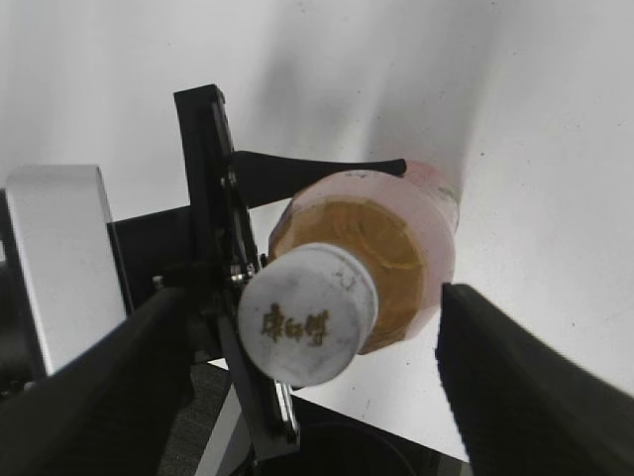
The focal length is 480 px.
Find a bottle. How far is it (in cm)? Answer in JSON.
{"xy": [315, 287], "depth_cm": 11.1}
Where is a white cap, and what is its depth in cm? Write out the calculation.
Pixel: (309, 307)
Endpoints: (256, 365), (360, 262)
Size in the image = √((360 - 256)² + (365 - 262)²) = 146 px
Actual size ≈ 3.5 cm
Depth = focal length · actual size / size in the image = 480 · 3.5 / 146 = 11.5 cm
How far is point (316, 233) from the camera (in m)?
0.154
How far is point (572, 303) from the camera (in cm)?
30.5
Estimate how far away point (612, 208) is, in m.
0.290
